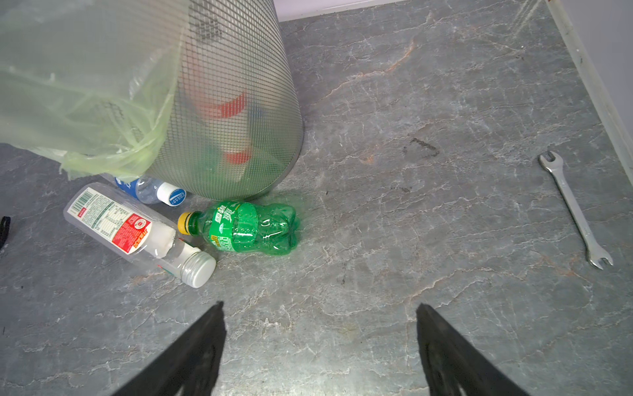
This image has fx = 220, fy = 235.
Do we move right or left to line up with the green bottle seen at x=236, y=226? left
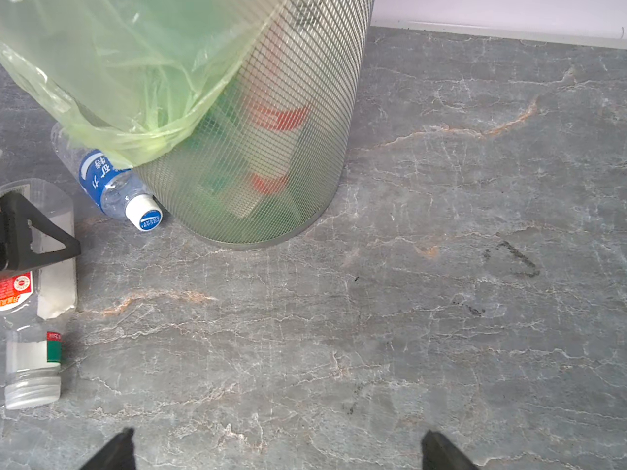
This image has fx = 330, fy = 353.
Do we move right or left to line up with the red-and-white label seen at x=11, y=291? left
